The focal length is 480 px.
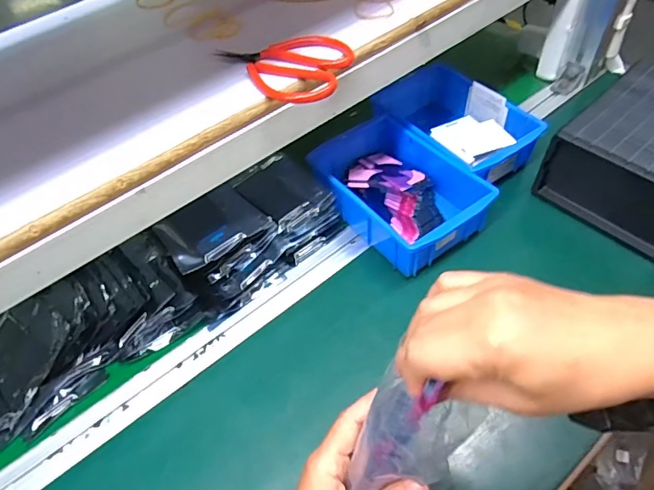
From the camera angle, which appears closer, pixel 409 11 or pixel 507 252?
pixel 409 11

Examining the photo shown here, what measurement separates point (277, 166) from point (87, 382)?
31.9 centimetres

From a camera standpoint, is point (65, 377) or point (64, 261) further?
point (65, 377)

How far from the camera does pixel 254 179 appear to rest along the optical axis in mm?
578

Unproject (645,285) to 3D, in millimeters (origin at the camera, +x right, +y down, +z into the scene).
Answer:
(368, 47, 571)

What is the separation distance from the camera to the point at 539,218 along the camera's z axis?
0.649 meters

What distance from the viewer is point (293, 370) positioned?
1.636ft

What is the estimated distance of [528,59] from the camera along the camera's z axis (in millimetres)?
800

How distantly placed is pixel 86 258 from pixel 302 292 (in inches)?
9.89

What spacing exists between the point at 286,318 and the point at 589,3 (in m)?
0.584

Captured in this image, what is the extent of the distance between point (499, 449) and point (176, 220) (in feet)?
1.230

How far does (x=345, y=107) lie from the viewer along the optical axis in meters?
0.467

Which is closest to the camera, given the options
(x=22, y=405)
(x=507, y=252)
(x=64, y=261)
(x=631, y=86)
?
(x=64, y=261)

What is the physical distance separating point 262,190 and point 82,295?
0.227m

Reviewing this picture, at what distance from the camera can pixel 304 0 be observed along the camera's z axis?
50.6 centimetres

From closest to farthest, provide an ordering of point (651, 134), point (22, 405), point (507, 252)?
point (22, 405) < point (651, 134) < point (507, 252)

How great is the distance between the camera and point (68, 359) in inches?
19.09

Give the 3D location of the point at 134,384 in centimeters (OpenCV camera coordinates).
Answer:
(-19.8, 14.4, 49.2)

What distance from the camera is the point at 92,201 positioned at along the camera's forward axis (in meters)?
0.343

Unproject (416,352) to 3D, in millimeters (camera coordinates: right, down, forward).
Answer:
(48, 58, 262)

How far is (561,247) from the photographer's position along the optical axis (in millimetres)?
640

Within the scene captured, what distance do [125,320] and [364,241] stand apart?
280mm

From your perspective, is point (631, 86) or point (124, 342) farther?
point (631, 86)
